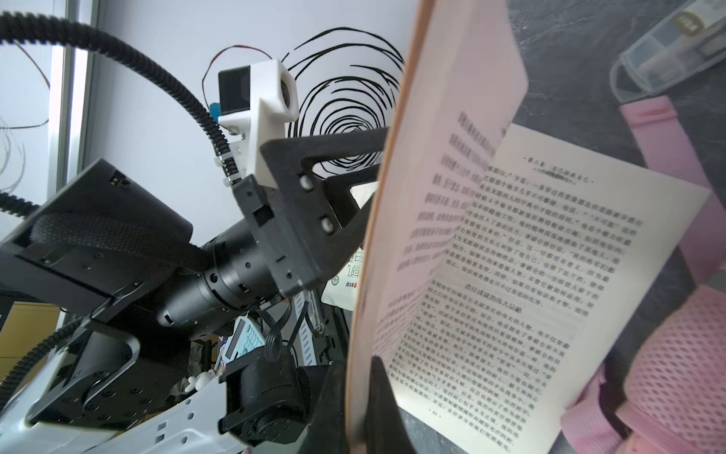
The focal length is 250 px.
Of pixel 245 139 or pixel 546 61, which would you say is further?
pixel 546 61

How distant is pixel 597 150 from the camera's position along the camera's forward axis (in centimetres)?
19.8

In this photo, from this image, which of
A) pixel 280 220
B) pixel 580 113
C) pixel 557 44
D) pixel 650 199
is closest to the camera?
pixel 280 220

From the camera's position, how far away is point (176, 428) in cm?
24.7

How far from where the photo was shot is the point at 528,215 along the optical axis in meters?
0.20

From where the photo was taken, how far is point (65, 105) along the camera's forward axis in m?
0.32

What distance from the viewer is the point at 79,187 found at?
0.12m

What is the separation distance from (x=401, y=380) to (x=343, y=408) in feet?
0.66

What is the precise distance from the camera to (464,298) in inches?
8.43

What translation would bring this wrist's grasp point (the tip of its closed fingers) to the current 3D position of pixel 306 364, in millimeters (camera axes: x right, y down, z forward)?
(-78, 161, 318)

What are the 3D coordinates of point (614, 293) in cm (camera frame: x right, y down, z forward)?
(17.4, 4.2, 16.9)

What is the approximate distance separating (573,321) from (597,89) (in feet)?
0.58

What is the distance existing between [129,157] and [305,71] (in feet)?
0.97

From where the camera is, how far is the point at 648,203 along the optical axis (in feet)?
0.55

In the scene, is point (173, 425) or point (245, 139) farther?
point (173, 425)

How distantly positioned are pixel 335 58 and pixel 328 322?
38.5 cm

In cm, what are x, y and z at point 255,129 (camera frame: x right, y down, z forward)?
(-6.5, -5.8, 16.6)

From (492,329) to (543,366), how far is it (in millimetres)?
38

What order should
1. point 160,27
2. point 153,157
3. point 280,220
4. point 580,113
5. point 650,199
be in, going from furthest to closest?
point 153,157, point 160,27, point 580,113, point 650,199, point 280,220

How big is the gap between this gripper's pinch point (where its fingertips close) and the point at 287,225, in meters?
0.06

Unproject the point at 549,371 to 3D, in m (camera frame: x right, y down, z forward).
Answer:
(0.142, 0.100, 0.184)

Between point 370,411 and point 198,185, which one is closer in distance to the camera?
point 370,411

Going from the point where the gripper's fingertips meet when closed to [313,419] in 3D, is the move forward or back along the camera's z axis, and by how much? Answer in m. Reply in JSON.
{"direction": "back", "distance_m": 0.030}

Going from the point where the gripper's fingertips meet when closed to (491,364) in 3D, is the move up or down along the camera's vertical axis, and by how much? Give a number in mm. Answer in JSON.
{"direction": "down", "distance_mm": 55}

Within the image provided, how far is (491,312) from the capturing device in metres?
0.20

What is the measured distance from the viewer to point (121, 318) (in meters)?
0.16

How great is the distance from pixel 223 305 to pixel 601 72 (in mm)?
338
